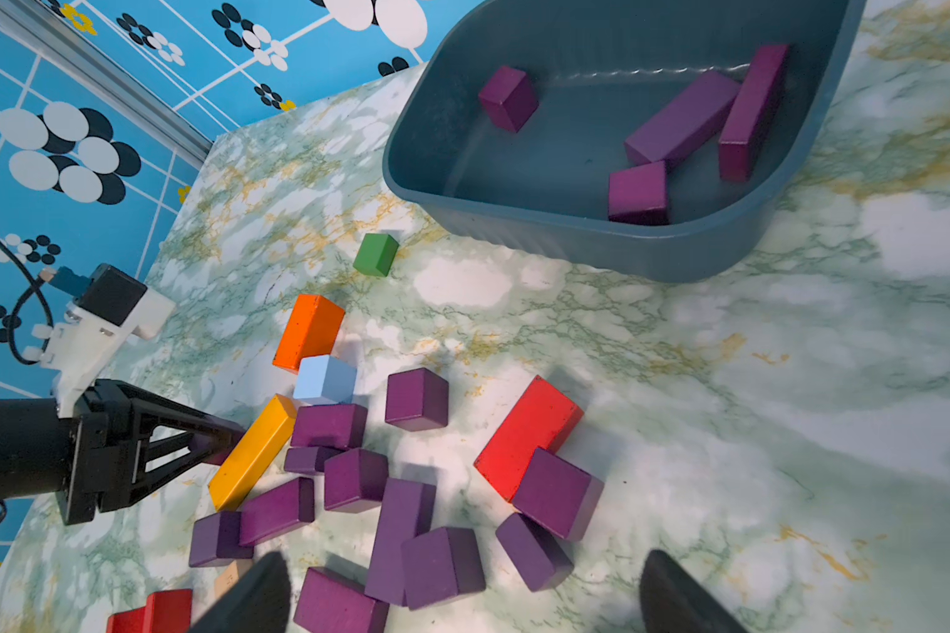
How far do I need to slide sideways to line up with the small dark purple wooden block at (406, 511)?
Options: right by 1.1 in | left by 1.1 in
left by 1.1 in
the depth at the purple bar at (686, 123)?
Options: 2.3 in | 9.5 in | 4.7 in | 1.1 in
9.5 in
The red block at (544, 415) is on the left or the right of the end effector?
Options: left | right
right
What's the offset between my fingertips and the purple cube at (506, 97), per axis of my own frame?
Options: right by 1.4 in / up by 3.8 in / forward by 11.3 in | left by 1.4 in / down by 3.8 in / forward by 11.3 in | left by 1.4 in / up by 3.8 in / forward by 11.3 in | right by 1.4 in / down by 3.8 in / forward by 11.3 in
right by 1.4 in / up by 3.8 in / forward by 11.3 in
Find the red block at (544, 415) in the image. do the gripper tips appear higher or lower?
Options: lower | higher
lower
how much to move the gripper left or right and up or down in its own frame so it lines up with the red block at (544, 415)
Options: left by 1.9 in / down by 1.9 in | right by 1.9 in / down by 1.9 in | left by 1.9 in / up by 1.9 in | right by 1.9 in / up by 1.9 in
right by 1.9 in / down by 1.9 in
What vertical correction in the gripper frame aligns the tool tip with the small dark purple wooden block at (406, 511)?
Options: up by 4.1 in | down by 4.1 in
down by 4.1 in
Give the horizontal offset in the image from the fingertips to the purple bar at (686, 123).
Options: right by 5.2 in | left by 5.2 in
right by 5.2 in
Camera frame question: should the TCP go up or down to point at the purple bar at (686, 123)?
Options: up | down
up
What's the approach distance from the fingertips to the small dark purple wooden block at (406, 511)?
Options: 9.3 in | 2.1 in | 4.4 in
4.4 in
